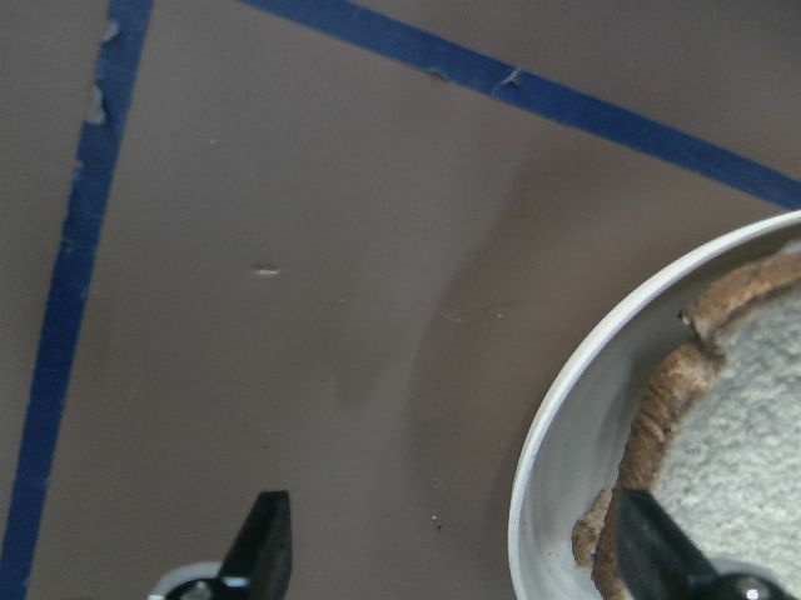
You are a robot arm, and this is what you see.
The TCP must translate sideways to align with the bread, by 8 centimetres right.
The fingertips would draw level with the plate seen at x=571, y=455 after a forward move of 5 centimetres.
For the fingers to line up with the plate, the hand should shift 5 centimetres right.
